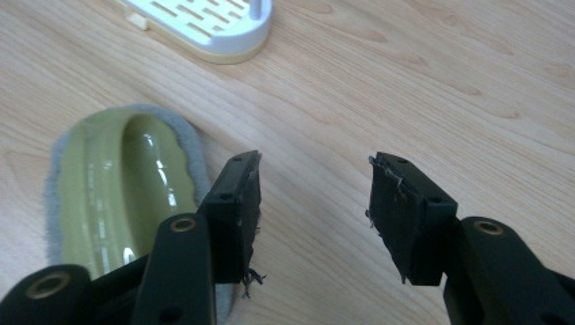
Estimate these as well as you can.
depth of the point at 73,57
0.198m

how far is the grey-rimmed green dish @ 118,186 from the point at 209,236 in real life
0.078m

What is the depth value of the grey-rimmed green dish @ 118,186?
0.124m

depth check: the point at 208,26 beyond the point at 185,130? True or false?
true

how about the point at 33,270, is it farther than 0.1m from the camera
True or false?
true

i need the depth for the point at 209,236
0.068m

